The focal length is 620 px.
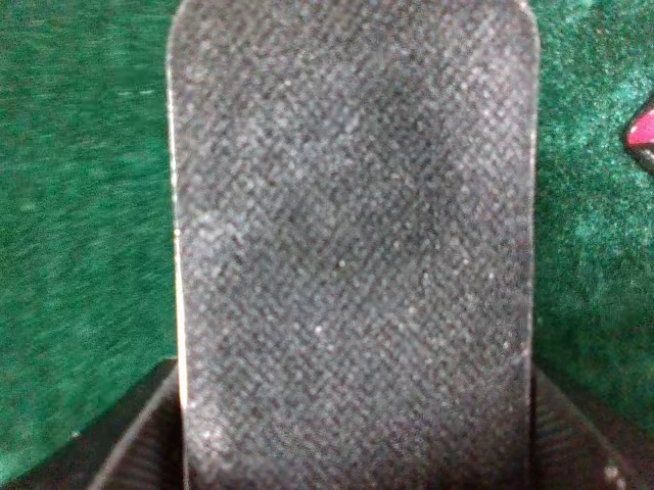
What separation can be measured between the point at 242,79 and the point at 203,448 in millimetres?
55

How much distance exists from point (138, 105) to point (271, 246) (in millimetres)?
102

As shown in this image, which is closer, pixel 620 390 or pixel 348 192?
pixel 348 192

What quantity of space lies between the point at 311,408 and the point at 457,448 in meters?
0.02

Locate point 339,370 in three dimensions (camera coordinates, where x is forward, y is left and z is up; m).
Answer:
(0.093, -0.001, -0.018)

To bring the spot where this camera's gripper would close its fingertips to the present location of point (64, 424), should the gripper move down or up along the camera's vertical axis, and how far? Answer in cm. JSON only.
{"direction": "down", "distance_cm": 2.0}

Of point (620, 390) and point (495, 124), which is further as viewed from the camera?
point (620, 390)

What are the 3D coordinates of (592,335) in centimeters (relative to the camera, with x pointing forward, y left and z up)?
(18.5, -7.7, -2.6)

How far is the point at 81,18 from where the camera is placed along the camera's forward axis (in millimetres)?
171

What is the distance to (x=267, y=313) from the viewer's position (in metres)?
0.09

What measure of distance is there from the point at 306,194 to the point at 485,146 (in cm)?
2.7

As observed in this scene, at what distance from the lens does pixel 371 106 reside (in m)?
0.09

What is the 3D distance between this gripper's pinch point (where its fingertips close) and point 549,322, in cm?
8.6

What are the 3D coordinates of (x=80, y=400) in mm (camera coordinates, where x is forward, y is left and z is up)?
(179, 72, -44)

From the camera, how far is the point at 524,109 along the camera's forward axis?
9.0 centimetres

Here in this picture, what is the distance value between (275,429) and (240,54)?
55 mm

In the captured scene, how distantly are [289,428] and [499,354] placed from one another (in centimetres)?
3.4

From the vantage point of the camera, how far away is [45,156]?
0.17m

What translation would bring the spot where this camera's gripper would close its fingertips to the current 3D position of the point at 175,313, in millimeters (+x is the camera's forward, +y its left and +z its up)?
(55, 49, 11)

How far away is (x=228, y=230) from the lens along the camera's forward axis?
0.09m

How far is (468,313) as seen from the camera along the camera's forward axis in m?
0.09

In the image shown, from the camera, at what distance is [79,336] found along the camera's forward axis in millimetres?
178

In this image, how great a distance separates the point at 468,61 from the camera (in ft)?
0.29

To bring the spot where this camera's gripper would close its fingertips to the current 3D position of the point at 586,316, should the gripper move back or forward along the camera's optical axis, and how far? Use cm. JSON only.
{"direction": "forward", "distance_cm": 6.1}
